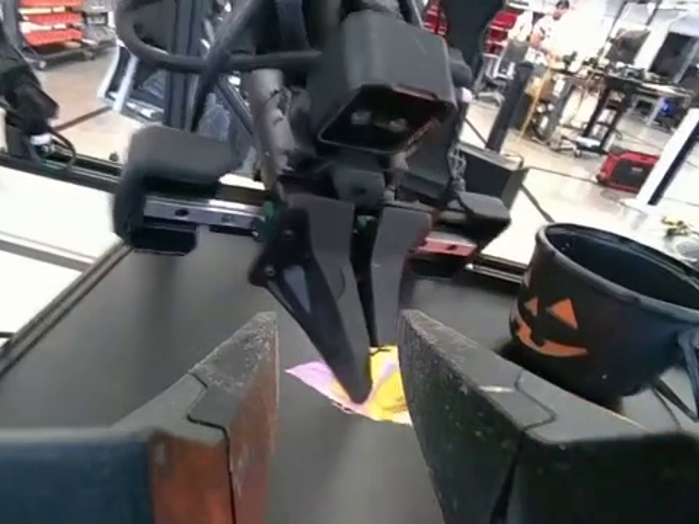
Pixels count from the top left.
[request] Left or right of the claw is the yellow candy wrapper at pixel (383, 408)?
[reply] Right
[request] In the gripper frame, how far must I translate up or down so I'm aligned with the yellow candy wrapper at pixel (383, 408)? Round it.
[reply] Down: 6 cm
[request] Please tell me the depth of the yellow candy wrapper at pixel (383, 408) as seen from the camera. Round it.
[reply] 18 cm
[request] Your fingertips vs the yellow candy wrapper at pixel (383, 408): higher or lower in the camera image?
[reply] Higher
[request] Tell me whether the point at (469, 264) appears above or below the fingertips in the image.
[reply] Above
